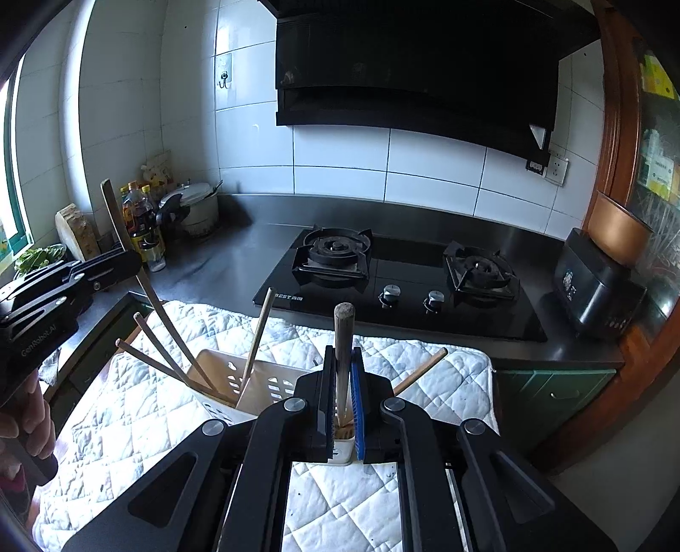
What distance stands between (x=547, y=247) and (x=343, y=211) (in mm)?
829

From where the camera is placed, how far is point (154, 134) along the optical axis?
795 millimetres

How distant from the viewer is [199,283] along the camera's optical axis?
67.0 centimetres

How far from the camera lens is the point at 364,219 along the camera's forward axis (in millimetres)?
916

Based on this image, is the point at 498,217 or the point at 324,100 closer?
the point at 324,100

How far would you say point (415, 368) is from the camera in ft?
1.446

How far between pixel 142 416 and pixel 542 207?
1301 millimetres

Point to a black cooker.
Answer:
(595, 289)

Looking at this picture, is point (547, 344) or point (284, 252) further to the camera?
point (284, 252)

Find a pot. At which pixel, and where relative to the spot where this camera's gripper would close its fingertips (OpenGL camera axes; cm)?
(196, 208), offset (-51.9, 32.8, -68.8)

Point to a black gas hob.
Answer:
[399, 280]

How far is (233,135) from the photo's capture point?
825 millimetres

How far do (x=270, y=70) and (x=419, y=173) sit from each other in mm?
649

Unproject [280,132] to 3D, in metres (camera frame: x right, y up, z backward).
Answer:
(-0.210, 0.561, -0.799)

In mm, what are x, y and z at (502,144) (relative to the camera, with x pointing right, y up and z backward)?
(511, 452, -604)

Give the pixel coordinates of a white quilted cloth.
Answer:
(127,424)

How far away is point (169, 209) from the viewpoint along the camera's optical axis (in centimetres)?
71.8

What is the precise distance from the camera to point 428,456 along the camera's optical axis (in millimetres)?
53

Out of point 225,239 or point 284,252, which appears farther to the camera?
point 225,239

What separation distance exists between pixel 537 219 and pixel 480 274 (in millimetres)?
451

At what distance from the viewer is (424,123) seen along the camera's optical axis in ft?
2.099
